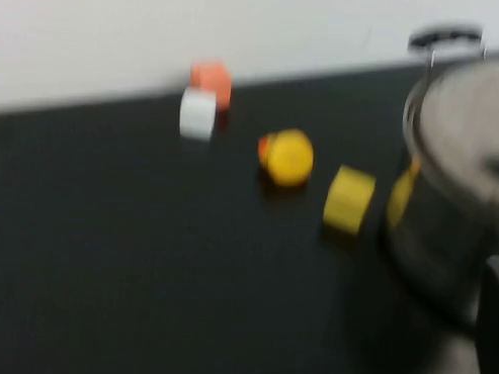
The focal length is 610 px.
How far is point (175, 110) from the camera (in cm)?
68.5
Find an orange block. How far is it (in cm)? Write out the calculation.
Pixel: (209, 76)
Edges: (191, 85), (231, 85)
Apparent size = 231 - 191 = 40 px
Actual size: about 4.4 cm
Distance = focal length * actual size / apparent size = 610 * 4.4 / 40 = 67.1 cm
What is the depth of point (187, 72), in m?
0.703
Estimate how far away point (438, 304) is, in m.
0.483
